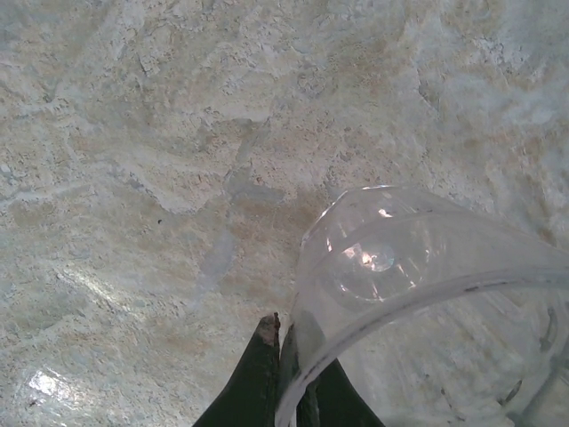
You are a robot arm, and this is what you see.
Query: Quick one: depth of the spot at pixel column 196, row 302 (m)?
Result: 0.145 m
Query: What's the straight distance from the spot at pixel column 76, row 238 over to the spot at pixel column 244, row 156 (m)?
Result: 0.073 m
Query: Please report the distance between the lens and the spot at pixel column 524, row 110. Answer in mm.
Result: 176 mm
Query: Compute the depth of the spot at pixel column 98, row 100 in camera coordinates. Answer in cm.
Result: 13.4 cm
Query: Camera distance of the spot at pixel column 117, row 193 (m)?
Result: 0.136 m
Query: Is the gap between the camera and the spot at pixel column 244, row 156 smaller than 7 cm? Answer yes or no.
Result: no
